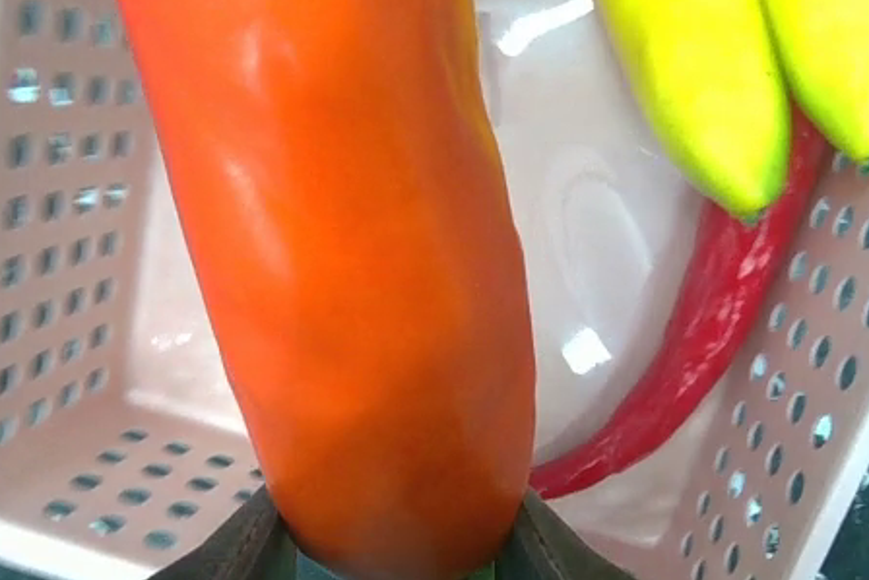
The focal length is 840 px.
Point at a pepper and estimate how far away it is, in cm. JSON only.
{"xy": [299, 14], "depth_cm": 7.4}
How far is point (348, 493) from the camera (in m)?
0.108
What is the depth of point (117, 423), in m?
0.274
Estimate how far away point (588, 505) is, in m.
0.280
